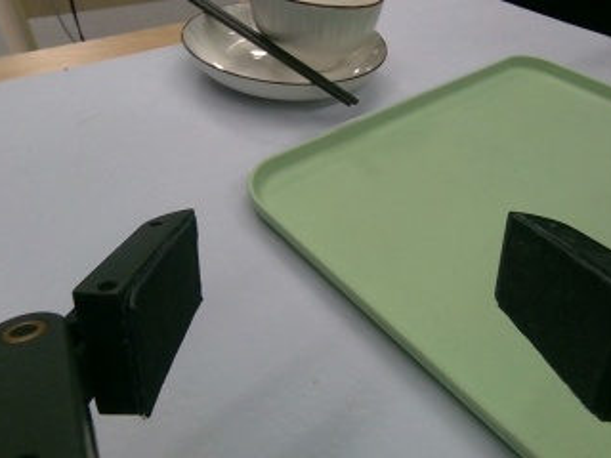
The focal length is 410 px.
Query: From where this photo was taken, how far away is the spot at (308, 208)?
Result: 0.247 metres
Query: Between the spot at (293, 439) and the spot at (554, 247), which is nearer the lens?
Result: the spot at (554, 247)
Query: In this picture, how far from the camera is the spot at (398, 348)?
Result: 0.194 metres
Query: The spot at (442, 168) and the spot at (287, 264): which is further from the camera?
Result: the spot at (442, 168)
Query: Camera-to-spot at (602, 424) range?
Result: 0.169 metres
